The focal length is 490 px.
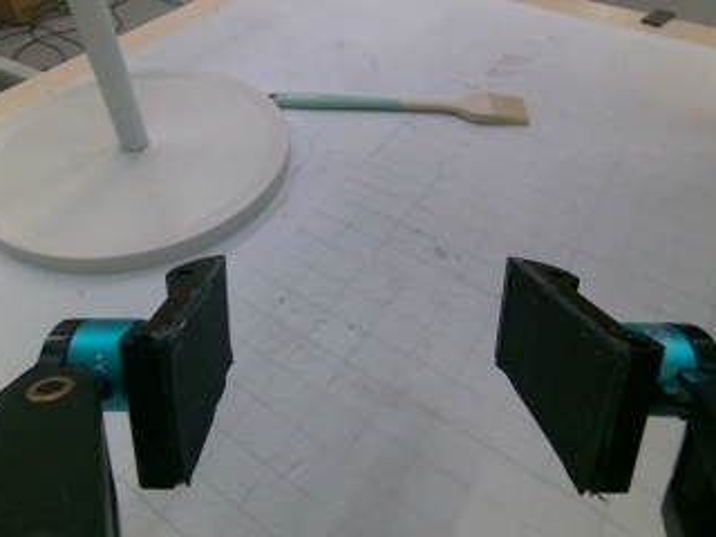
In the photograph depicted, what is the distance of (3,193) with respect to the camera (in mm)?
280

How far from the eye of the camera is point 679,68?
17.34 inches

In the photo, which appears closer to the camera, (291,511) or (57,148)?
(291,511)

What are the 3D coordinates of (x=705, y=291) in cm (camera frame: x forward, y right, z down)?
(27.5, 18.5, 1.3)

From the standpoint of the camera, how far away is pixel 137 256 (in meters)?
0.254

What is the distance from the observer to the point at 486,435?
21.3 centimetres

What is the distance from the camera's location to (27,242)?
255 millimetres

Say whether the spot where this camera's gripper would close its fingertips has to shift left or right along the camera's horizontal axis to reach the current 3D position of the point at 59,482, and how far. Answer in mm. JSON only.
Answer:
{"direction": "left", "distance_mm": 31}

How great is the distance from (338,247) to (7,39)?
213.2 centimetres

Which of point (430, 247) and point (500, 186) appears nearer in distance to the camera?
point (430, 247)

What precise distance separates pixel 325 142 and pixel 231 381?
19.3 centimetres

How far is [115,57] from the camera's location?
0.269 meters

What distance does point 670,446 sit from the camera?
0.217 m

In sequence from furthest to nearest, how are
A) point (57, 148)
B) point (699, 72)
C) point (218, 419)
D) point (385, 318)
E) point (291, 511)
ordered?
point (699, 72)
point (57, 148)
point (385, 318)
point (218, 419)
point (291, 511)

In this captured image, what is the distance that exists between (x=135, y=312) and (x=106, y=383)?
0.602ft

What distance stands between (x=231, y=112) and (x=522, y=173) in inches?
8.15

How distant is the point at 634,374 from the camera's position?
0.073m

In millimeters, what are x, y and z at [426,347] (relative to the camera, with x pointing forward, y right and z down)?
(240, 33, 39)

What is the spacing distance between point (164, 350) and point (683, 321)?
10.74 inches

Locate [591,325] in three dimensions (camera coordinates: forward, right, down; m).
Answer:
(0.080, 0.037, 0.009)

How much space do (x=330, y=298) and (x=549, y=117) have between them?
242 millimetres

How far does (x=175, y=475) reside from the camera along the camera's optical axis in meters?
0.073

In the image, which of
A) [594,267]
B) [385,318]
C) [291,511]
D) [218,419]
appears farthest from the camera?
[594,267]

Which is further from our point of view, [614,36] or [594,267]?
[614,36]

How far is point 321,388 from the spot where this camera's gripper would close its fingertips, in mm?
119

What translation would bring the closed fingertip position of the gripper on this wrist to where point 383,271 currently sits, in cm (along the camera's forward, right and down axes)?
(15.6, 1.3, -0.6)

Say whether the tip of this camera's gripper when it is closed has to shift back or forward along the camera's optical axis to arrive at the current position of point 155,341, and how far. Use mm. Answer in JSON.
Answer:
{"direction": "back", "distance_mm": 44}
